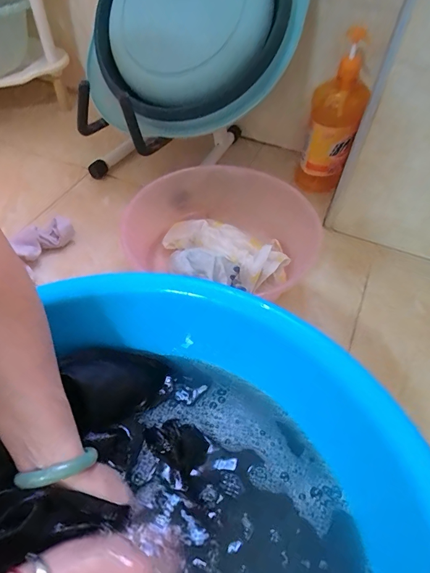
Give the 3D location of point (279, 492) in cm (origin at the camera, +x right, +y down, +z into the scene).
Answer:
(6.0, 19.1, 33.4)

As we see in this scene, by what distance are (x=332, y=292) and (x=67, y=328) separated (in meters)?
0.39

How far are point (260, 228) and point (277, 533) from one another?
45.4 cm

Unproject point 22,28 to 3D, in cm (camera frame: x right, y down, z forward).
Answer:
(-43.7, -58.7, 81.6)

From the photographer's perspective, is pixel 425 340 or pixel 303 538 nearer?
pixel 303 538

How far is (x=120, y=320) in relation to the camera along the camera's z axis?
39.1 cm

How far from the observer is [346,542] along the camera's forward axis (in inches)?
12.32

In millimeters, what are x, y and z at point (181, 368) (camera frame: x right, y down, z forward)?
(-38, 94, 412)

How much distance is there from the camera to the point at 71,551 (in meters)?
0.28

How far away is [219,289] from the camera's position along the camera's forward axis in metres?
0.36

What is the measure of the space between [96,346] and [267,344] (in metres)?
0.19

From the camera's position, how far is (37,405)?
0.941 feet

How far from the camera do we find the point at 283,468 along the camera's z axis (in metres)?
0.35

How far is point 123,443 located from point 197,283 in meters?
0.18

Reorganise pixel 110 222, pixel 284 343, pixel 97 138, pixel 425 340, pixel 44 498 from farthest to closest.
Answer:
pixel 97 138, pixel 110 222, pixel 425 340, pixel 284 343, pixel 44 498

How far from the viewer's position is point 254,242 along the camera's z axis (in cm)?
60.4

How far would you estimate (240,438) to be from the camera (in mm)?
360

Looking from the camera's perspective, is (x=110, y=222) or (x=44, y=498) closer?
(x=44, y=498)

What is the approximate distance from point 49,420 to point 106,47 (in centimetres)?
60.5

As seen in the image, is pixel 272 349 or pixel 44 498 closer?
pixel 44 498

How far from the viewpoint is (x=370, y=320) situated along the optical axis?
0.55m

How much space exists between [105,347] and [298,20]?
518 mm

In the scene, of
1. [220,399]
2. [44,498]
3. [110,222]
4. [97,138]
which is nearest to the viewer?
[44,498]
